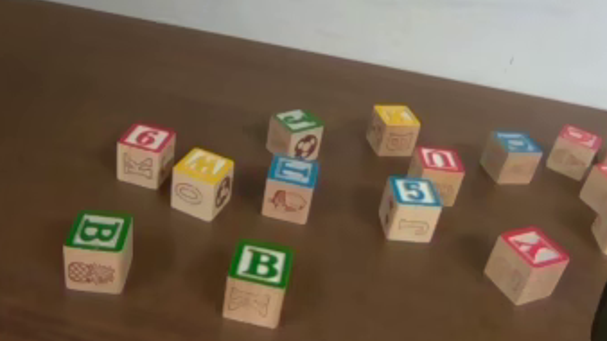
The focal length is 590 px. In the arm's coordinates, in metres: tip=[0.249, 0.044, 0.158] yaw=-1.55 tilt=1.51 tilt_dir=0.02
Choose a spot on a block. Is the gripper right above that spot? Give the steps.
Block: pixel (528, 261)
Where the gripper would land: below the image
Offset right in the image ≈ 0.167 m
Offset up in the image ≈ 0.183 m
Image right, in the arm's axes = (cos(yaw), sin(yaw)) = (cos(-1.55), sin(-1.55)) = (0.021, -1.000)
Image up, in the arm's axes = (-sin(yaw), cos(yaw)) = (1.000, 0.021)
Move = offset right × image right + offset up × image up = 0.167 × (0.021, -1.000) + 0.183 × (1.000, 0.021) = (0.187, -0.163) m
Goal = tip + move = (0.249, 0.044) + (0.187, -0.163) = (0.436, -0.119) m
Distance to move = √(0.187² + (-0.163)²) = 0.248 m
Lined up (within 0.02 m)? 0.248 ≥ 0.02, so no
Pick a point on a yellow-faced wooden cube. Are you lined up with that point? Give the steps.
Yellow-faced wooden cube: pixel (205, 171)
Where the gripper would land: below the image
Offset right in the image ≈ -0.023 m
Offset up in the image ≈ 0.236 m
Image right, in the arm's axes = (cos(yaw), sin(yaw)) = (cos(-1.55), sin(-1.55)) = (0.021, -1.000)
Image up, in the arm's axes = (-sin(yaw), cos(yaw)) = (1.000, 0.021)
Move = offset right × image right + offset up × image up = -0.023 × (0.021, -1.000) + 0.236 × (1.000, 0.021) = (0.236, 0.028) m
Goal = tip + move = (0.249, 0.044) + (0.236, 0.028) = (0.485, 0.072) m
Distance to move = √(0.236² + 0.028²) = 0.238 m
Lined up (within 0.02 m)? 0.238 ≥ 0.02, so no
